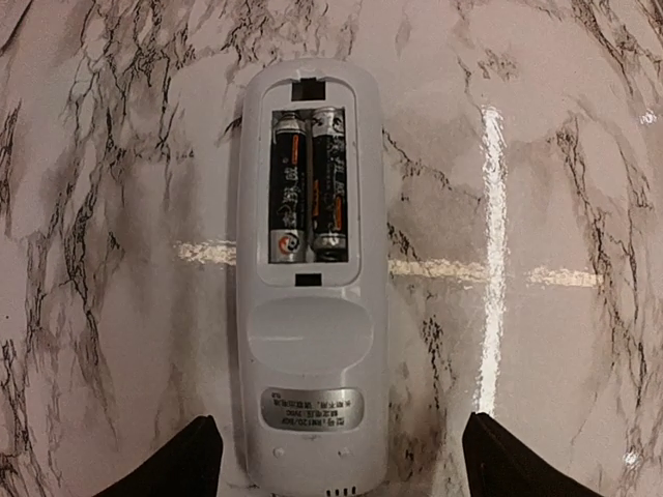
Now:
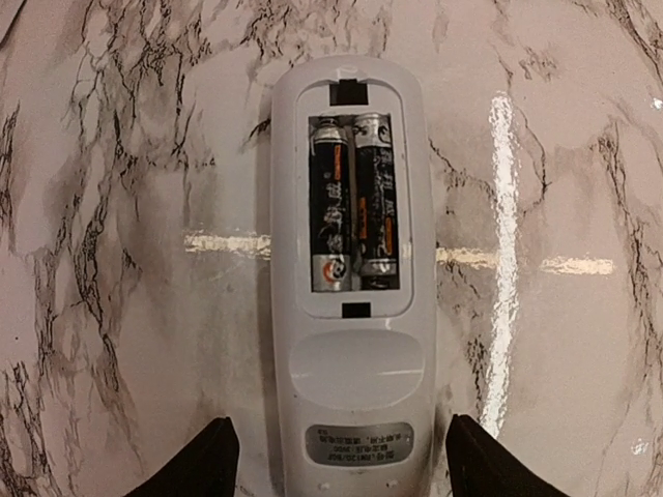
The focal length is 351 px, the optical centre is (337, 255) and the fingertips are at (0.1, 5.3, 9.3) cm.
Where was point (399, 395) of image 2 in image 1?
[348, 361]
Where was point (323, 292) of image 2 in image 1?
[279, 263]
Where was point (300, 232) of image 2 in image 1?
[260, 210]
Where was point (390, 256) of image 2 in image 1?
[339, 231]
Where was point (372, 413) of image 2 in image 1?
[322, 378]
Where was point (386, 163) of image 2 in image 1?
[339, 149]
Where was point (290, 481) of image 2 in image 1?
[249, 449]
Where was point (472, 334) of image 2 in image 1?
[427, 314]
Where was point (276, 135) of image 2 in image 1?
[245, 128]
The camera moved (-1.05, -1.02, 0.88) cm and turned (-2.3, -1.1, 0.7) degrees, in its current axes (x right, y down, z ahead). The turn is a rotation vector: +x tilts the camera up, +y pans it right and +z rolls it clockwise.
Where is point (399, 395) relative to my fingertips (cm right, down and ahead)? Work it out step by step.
In image 1: (348, 361)
Lens distortion: too large to triangulate
Estimated depth: about 8.0 cm
Right of the camera: about 1.5 cm
Down from the camera: about 3.4 cm
From the fingertips = (right, down, depth) - fingertips = (1.5, 3.4, 8.0) - (0.1, 5.3, 9.3) = (1.4, -1.9, -1.3) cm
Between the fingers? no
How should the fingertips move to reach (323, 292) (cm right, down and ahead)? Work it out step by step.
In image 1: (279, 263)
Lens distortion: small
With the camera's turn undone = (279, 263) rotated by (2.3, 1.1, -0.7) degrees = (286, 250)
Parallax in y = 250 - 292 = -42 px
Pixels from centre = 250 - 255 = -5 px
Depth = (focal length * move down - pixels from centre * move ahead) / parallax = (351 * (-1.02) - (-5) * 0.88) / (-42) = (-358.02 - (-4.4)) / (-42) = -353.62 / (-42) = 8.4 cm
Right of the camera = (x - centre x) * depth / focal length = (323 - 337) * 8.4 / 351 = -0.3 cm
Down from the camera = (y - centre y) * depth / focal length = (292 - 255) * 8.4 / 351 = 0.9 cm
From the fingertips = (right, down, depth) - fingertips = (-0.3, 0.9, 8.4) - (0.1, 5.3, 9.3) = (-0.4, -4.4, -0.9) cm
Between the fingers? no
